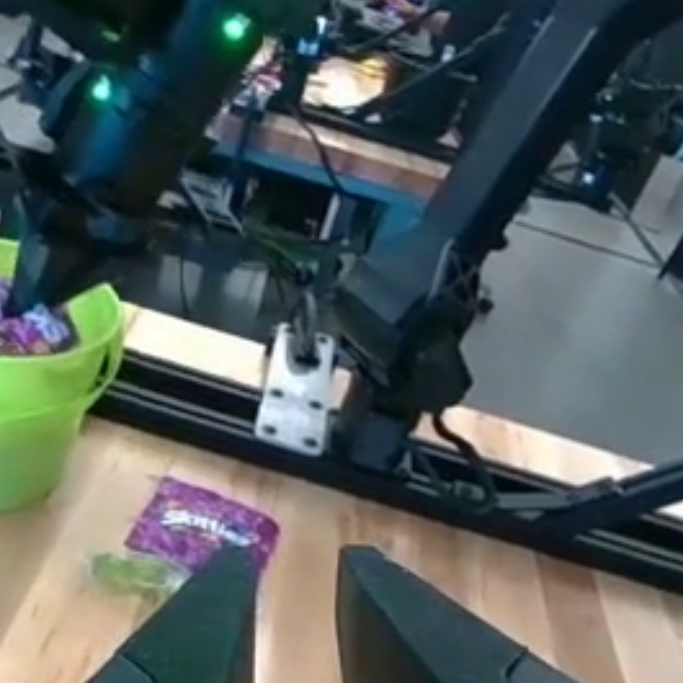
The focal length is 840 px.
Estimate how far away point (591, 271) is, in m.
4.334
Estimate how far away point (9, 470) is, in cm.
46.7
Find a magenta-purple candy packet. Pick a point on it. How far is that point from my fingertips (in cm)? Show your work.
Where the fingertips would meet: at (304, 588), depth: about 11.0 cm
Magenta-purple candy packet: at (189, 524), depth: about 52.1 cm
Forward = object depth - fingertip depth = 52.1 - 11.0 = 41.1 cm
Right of the fingertips: about -3.3 cm
Down from the fingertips: about 3.2 cm
Straight-line distance = sqrt(forward^2 + right^2 + down^2) = sqrt(41.1^2 + (-3.3)^2 + 3.2^2) = 41.4 cm
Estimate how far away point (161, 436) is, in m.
0.600
